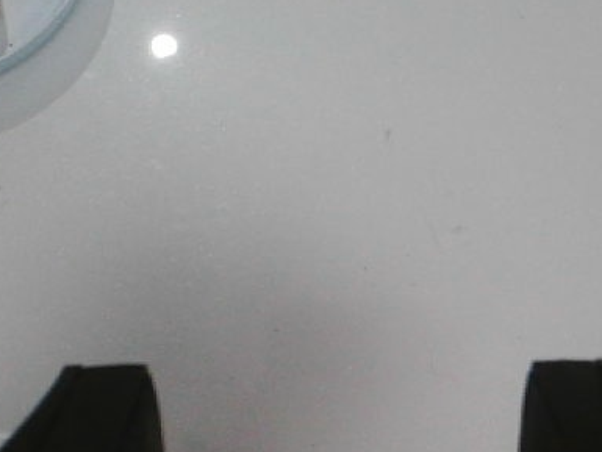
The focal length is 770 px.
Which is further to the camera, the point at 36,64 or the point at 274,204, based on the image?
the point at 36,64

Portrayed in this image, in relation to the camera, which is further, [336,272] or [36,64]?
[36,64]

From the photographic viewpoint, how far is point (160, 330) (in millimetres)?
372

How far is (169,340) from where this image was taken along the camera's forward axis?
1.215 feet

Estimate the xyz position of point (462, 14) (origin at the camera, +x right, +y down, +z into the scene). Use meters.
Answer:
(0.090, -0.118, 0.427)

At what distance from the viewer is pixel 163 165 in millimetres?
399

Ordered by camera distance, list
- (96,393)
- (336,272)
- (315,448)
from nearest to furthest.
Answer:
(96,393) < (315,448) < (336,272)

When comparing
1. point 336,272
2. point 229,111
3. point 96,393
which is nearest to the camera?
point 96,393

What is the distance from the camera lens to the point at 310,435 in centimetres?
35.6

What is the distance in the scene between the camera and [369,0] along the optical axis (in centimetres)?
42.9

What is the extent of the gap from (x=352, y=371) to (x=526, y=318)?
0.09 meters

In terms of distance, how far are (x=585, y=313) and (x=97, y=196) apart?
24.9cm

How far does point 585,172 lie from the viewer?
39.7cm

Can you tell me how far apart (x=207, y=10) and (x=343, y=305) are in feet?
0.60

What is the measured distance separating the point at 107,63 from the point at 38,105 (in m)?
0.04

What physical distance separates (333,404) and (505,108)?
18.0 cm

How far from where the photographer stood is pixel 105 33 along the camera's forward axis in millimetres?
424

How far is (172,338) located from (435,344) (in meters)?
0.13

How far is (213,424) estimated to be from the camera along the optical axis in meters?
0.36

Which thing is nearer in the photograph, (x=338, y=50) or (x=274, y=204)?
(x=274, y=204)

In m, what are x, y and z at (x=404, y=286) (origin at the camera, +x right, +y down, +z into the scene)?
(0.051, 0.030, 0.378)

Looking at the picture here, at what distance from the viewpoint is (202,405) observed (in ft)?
1.18

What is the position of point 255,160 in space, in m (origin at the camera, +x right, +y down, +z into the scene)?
(-0.024, -0.034, 0.399)
